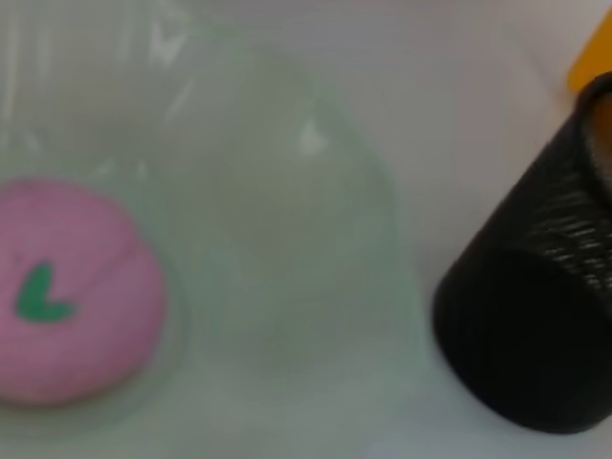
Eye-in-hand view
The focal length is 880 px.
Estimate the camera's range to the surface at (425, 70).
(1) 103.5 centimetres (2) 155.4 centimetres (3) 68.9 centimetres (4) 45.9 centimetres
4

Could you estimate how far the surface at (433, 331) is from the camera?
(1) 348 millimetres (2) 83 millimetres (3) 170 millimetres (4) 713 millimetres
1

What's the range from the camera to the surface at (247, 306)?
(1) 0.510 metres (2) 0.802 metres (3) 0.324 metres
3

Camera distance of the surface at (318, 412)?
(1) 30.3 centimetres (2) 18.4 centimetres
1

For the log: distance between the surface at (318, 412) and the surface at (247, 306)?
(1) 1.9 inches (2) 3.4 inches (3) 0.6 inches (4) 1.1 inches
1

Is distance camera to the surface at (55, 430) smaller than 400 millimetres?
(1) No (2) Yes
2

